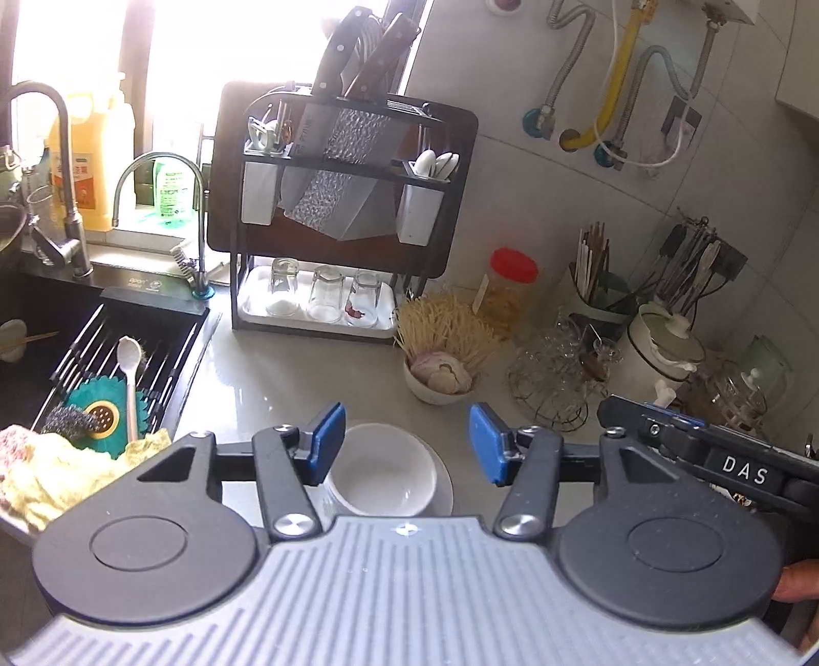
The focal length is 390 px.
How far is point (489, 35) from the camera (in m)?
0.473
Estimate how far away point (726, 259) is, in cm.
77.3
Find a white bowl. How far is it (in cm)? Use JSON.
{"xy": [382, 473], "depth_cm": 44.5}
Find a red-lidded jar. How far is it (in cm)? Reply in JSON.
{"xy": [504, 294], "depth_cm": 69.4}
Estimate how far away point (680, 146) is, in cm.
58.3
